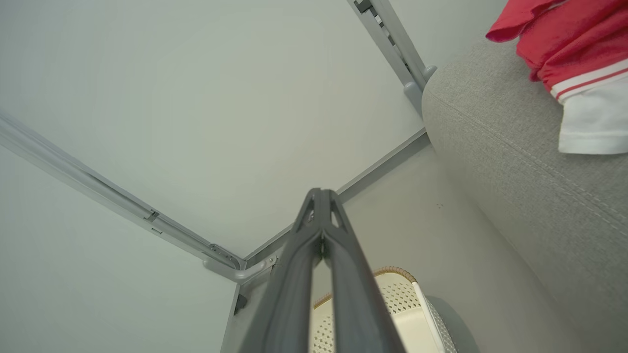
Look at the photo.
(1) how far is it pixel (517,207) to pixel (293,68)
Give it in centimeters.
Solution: roughly 59 centimeters
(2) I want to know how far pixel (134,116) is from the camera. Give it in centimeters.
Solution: Looks like 70 centimeters.
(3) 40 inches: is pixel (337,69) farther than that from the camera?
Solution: No.
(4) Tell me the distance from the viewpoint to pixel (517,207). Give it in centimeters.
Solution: Maybe 24 centimeters.
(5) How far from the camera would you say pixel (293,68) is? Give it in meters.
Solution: The camera is 0.66 meters from pixel (293,68).
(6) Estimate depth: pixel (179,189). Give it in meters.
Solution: The depth is 0.84 meters.
